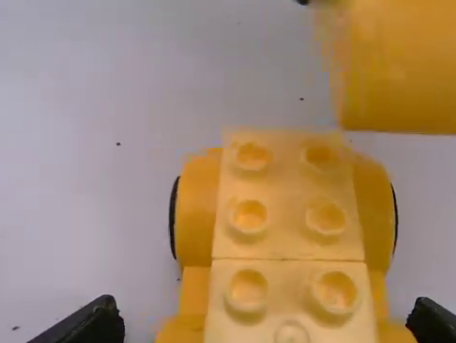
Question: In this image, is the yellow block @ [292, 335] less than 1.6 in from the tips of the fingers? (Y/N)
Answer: Y

